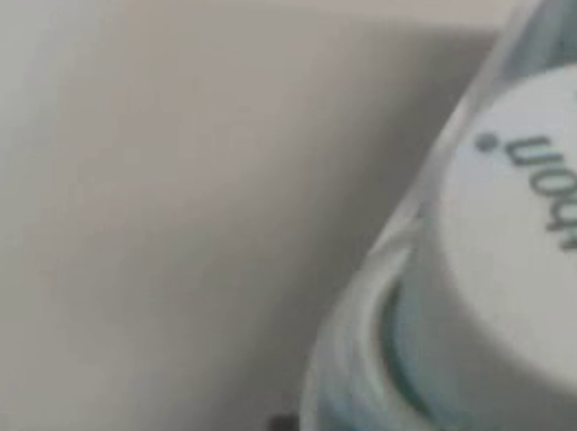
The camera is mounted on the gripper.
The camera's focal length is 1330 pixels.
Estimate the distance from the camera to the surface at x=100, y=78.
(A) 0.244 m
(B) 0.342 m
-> B
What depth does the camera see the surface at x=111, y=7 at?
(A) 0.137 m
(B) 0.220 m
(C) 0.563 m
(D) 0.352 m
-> D
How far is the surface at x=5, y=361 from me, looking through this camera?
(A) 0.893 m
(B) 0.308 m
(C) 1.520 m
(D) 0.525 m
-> B
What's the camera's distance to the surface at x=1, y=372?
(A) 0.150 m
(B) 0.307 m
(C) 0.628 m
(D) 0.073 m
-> B
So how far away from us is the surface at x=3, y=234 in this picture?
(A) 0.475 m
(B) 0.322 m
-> B
